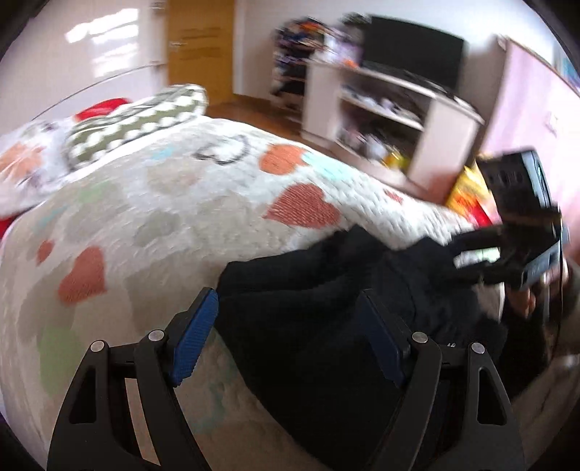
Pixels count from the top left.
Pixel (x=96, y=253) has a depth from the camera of 211 mm.
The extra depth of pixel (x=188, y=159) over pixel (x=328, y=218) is 85 mm.
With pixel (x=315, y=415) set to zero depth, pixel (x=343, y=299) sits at 53 mm.
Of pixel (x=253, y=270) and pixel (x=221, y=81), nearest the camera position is pixel (x=253, y=270).
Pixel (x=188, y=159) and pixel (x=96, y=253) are 230 mm apart.
